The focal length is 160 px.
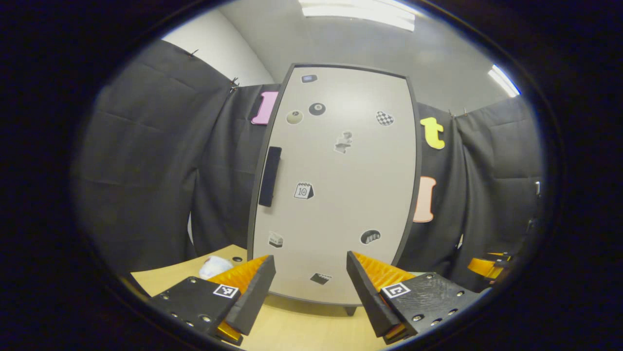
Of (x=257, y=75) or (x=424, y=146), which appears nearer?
(x=424, y=146)

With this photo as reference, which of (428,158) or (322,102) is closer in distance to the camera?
(322,102)

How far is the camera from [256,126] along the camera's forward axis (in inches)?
36.69

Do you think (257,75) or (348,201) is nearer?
(348,201)

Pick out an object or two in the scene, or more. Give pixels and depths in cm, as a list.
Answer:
- tall grey cabinet door [336,185]: 32.4 cm

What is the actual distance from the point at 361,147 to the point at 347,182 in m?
0.093

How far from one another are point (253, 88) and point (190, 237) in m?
1.385

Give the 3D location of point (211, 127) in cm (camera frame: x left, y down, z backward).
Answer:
(74.6, -42.9, -94.0)

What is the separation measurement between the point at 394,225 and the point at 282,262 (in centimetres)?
28.4

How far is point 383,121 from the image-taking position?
320 millimetres

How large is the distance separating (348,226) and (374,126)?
263 millimetres

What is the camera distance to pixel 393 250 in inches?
11.02

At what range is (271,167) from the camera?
340 millimetres

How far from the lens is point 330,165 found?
330mm

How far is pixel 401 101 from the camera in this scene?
316mm

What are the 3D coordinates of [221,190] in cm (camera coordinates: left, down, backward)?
(56.6, 9.5, -87.2)

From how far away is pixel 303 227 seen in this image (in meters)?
0.327

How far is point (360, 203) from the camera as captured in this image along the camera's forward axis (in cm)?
31.1
